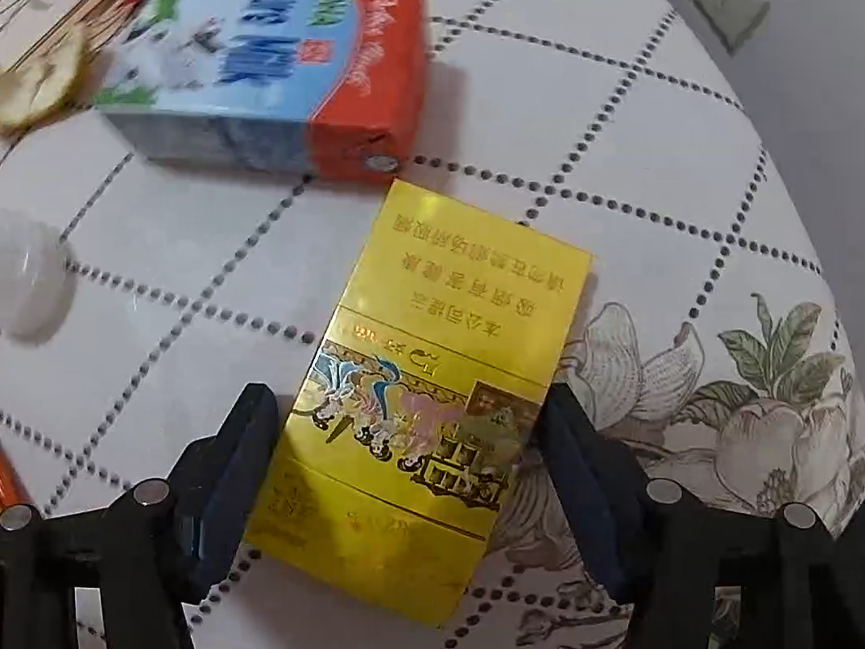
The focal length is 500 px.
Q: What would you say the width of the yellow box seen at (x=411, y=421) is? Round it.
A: 5 centimetres
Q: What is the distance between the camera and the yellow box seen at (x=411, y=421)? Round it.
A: 10 centimetres
